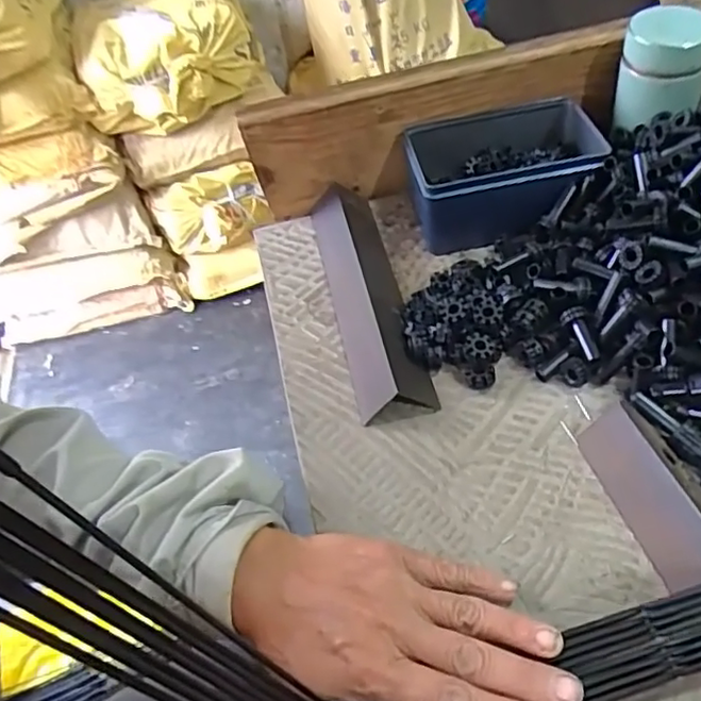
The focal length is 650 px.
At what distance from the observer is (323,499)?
1.244 feet

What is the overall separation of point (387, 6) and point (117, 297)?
3.479 ft

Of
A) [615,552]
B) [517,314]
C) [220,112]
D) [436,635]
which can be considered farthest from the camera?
[220,112]

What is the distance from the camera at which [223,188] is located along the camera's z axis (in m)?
1.754

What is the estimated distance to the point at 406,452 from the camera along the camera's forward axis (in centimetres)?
39.1

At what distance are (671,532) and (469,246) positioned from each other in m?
0.272

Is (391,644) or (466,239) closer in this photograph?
(391,644)

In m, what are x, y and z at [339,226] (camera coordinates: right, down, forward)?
(-0.007, -0.103, 0.548)

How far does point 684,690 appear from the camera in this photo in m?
0.274

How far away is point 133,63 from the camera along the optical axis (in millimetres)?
1568

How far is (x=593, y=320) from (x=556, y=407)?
6.3 cm

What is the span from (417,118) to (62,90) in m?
1.319

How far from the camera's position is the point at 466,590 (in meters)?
0.312

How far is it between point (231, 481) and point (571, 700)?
0.650 feet

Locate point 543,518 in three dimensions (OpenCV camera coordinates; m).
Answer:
(0.106, 0.092, 0.345)

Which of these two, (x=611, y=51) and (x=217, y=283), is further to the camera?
(x=217, y=283)

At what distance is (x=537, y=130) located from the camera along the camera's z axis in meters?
0.552

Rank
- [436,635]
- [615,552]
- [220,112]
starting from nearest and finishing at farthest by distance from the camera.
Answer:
[436,635]
[615,552]
[220,112]

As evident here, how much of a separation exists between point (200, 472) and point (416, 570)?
12.7 centimetres

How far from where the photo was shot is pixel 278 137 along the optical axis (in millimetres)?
538

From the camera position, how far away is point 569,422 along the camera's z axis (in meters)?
0.385

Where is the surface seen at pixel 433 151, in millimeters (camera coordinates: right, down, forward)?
(71, -168, 552)

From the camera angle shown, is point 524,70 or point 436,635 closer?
point 436,635
